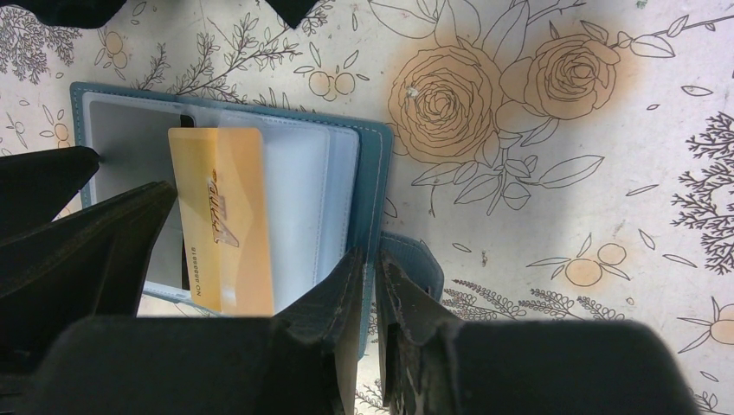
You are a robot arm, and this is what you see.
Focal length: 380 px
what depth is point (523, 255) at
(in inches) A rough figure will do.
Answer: about 5 inches
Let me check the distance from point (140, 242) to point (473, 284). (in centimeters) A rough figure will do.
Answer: about 14 centimeters
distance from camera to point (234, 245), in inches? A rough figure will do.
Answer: about 6 inches
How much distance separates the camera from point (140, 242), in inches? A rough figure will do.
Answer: about 6 inches
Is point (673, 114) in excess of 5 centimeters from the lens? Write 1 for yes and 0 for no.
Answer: 1
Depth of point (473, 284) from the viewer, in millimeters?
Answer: about 145 millimeters
